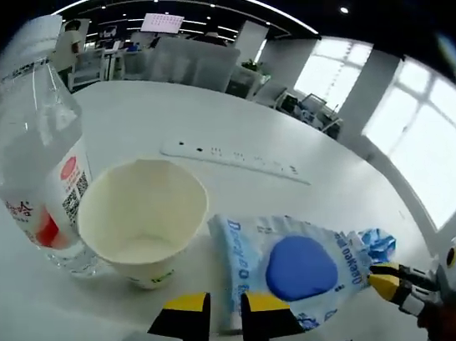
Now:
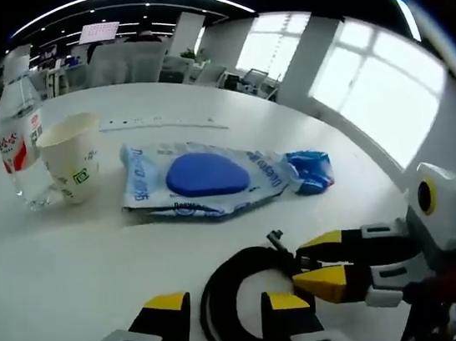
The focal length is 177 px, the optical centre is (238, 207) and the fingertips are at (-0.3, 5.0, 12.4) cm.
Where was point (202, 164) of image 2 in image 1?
[301, 255]
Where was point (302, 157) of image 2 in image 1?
[377, 248]
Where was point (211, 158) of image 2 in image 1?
[308, 245]
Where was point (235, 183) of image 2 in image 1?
[326, 282]
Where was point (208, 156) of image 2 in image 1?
[305, 241]
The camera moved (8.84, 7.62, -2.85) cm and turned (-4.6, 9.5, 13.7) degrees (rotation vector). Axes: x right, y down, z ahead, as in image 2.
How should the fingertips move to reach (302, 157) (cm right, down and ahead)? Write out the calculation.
Same point in image 1: (377, 248)
Lens distortion: too large to triangulate
Estimated depth ≈ 28.0 cm
Right of the camera ≈ 11.0 cm
Down from the camera ≈ -8.4 cm
From the fingertips = (right, down, depth) - fingertips = (11.0, -8.4, 28.0) - (-0.3, 5.0, 12.4) = (11.3, -13.4, 15.6) cm
Would the fingertips close on that exact spot? no
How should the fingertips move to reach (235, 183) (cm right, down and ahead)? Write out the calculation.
Same point in image 1: (326, 282)
Lens distortion: too large to triangulate
Estimated depth ≈ 21.1 cm
Right of the camera = (x - centre x) * depth / focal length = (235 - 238) * 21.1 / 177 = -0.4 cm
Down from the camera = (y - centre y) * depth / focal length = (183 - 207) * 21.1 / 177 = -2.9 cm
From the fingertips = (right, down, depth) - fingertips = (-0.4, -2.9, 21.1) - (-0.3, 5.0, 12.4) = (-0.1, -7.9, 8.7) cm
Would the fingertips close on that exact spot? no
